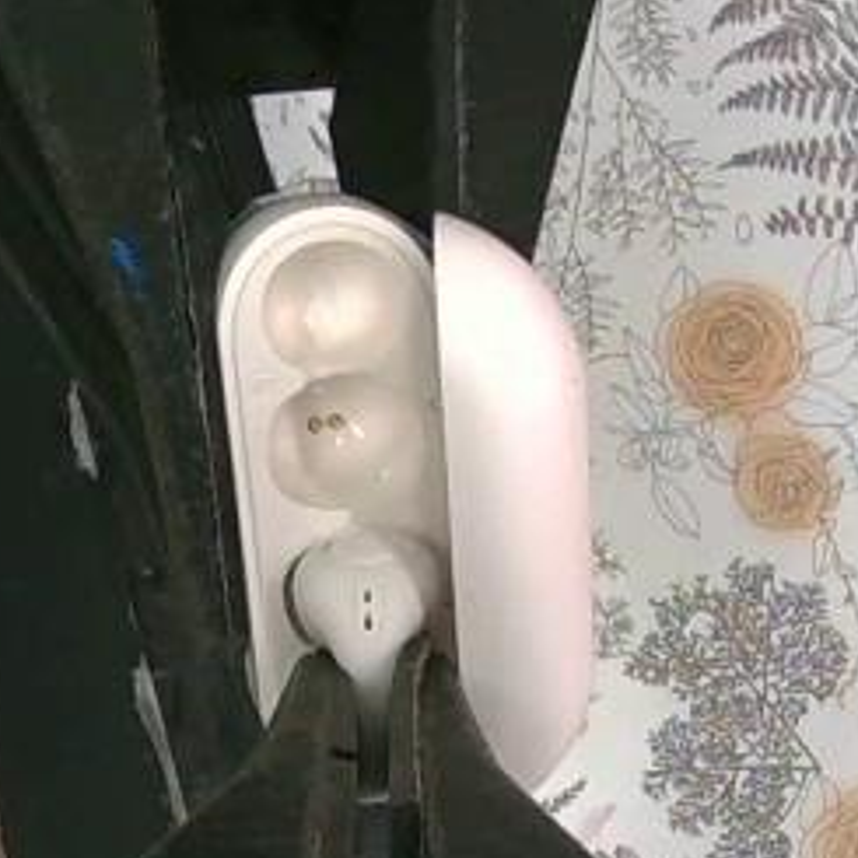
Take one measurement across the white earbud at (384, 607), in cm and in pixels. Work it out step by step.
Real size ≈ 1.5 cm
Opposite edges: (324, 648), (440, 571)
Size in the image = √((440 − 324)² + (648 − 571)²) = 139 px
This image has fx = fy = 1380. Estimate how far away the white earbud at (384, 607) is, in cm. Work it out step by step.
Distance = focal length × real size / size in the image = 1380 × 1.5 / 139 = 14.9 cm
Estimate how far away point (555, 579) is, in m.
0.14
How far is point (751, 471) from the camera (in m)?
0.39
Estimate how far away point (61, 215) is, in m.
0.15
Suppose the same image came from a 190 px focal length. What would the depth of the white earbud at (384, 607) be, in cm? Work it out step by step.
Distance = focal length × real size / size in the image = 190 × 1.5 / 139 = 2.1 cm
